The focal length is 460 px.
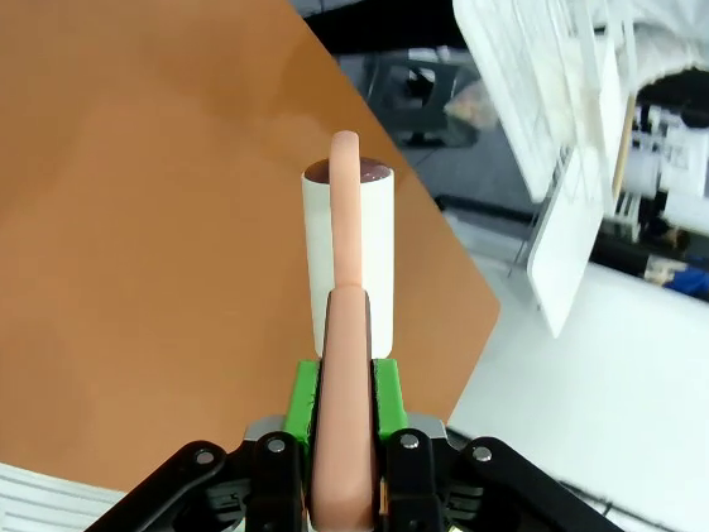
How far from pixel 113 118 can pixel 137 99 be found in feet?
0.098

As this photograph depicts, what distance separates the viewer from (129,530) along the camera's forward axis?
0.234 ft

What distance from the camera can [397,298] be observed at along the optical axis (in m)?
0.763

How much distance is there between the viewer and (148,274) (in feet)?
1.421

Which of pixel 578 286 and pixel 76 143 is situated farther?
pixel 578 286

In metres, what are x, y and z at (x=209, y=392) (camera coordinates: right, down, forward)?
(-0.176, 0.154, 0.525)

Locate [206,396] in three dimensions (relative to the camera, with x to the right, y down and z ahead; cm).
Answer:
(-17.9, 15.8, 52.2)

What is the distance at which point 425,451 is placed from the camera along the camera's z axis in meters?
0.100

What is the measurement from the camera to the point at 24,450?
1.156 ft

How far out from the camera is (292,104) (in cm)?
51.1

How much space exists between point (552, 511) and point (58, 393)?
17.91 inches

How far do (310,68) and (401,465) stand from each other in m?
0.509

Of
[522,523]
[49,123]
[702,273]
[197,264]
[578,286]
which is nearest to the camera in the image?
[522,523]

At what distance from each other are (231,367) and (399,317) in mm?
339

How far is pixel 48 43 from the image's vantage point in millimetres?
297

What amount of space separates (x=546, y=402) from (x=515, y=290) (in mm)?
456

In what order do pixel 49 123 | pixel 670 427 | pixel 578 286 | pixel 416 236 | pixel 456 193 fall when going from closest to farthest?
pixel 49 123, pixel 416 236, pixel 670 427, pixel 578 286, pixel 456 193

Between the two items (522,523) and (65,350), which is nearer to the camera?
(522,523)

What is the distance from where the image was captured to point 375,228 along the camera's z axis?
17.9 centimetres

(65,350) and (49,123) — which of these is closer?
(49,123)

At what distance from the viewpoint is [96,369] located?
409 mm

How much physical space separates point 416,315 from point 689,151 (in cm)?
336.4

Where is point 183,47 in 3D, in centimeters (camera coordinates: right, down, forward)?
(-16.7, -21.6, 39.5)
